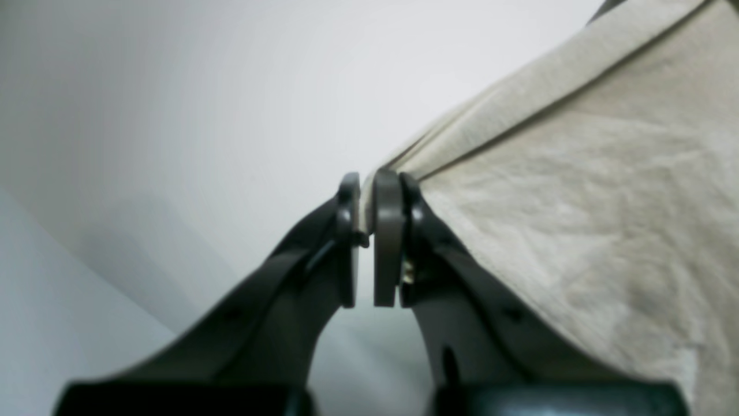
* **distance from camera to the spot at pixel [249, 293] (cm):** 6.6
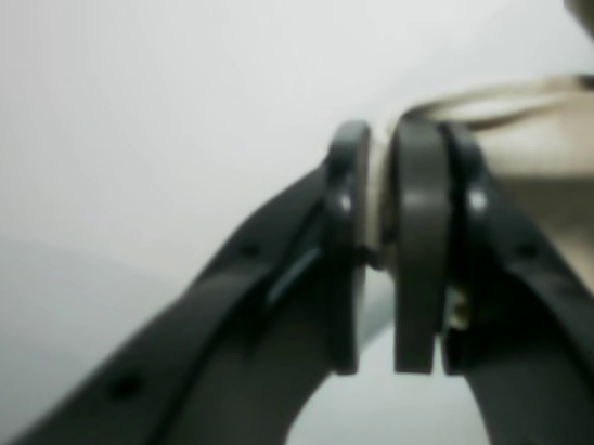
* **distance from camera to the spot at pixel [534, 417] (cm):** 7.4
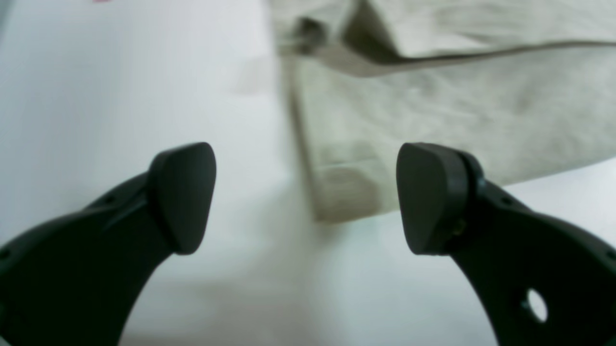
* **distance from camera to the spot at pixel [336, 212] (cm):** 13.7
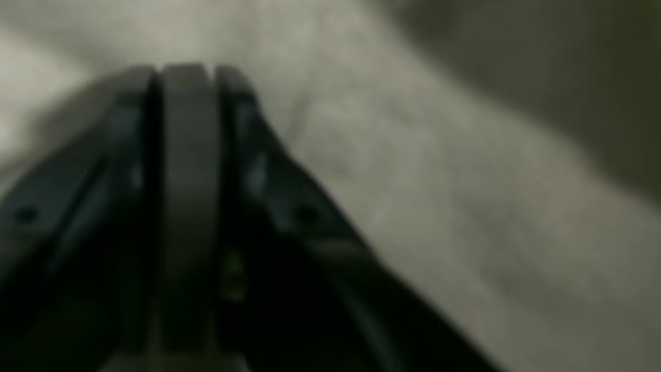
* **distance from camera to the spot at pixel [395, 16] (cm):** 13.2
